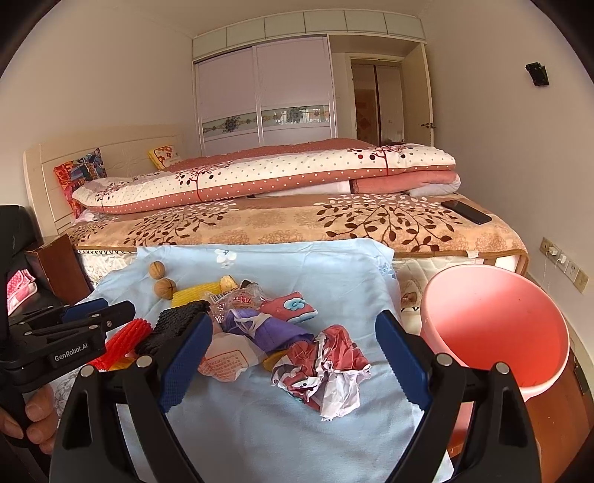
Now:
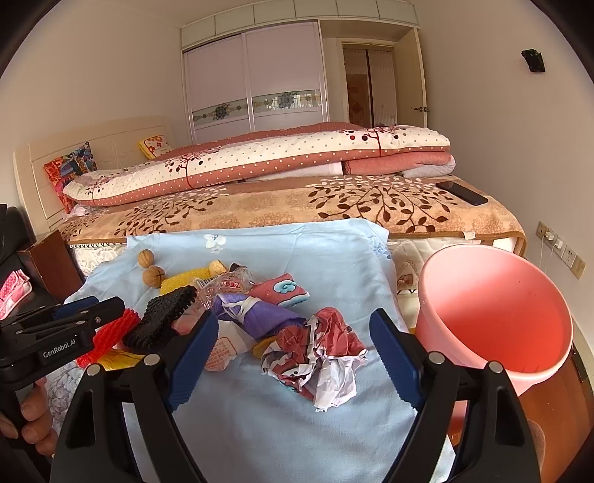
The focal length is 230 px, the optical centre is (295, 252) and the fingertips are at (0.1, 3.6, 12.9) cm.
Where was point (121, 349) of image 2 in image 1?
[132, 356]
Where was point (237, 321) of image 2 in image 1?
[248, 335]
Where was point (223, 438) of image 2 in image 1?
[233, 444]
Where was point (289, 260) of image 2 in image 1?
[298, 278]
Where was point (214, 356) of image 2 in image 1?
[227, 367]
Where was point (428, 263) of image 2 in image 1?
[431, 282]
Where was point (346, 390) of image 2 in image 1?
[350, 401]
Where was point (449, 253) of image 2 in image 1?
[452, 272]
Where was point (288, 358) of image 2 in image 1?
[298, 371]
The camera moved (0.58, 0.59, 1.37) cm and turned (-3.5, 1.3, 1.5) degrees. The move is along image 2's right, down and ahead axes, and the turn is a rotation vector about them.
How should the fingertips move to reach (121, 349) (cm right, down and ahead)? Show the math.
Match in image 1: (132, 356)
Lens distortion: too large to triangulate
Estimated depth ~ 16.9 cm
Right of the camera ~ -17.9 cm
Down from the camera ~ 9.9 cm
From the fingertips = (right, down, depth) - fingertips = (-17.9, 9.9, 16.9) - (0.1, 3.6, 12.9) = (-18.0, 6.3, 4.0) cm
Between the fingers? no
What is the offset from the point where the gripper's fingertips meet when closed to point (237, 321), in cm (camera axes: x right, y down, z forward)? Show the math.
Match in image 1: (248, 335)
Lens distortion: small
Corrected for the turn = (248, 335) rotated by (3.5, -1.3, -1.5) degrees = (246, 321)
Parallax in x = 246 - 237 = 9 px, too small to triangulate
Estimated depth ~ 20.3 cm
Right of the camera ~ -5.4 cm
Down from the camera ~ 6.4 cm
From the fingertips = (right, down, depth) - fingertips = (-5.4, 6.4, 20.3) - (0.1, 3.6, 12.9) = (-5.5, 2.8, 7.4) cm
Between the fingers? no
